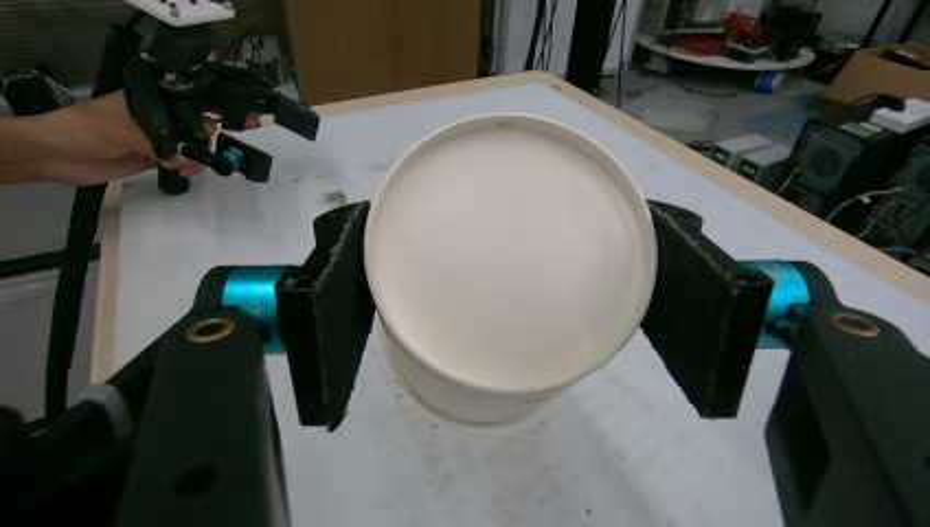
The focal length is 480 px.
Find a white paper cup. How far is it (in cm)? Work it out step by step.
Location: (512, 236)
Endpoints: (421, 141), (581, 377)
Apparent span = sqrt((581 - 421)^2 + (377 - 141)^2) = 285 px
Real span: about 5.6 cm
Distance from the camera = focal length * real span / apparent span = 480 * 5.6 / 285 = 9.4 cm
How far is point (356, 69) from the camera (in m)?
1.85
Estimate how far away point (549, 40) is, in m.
1.33
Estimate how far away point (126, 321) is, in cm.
30.6
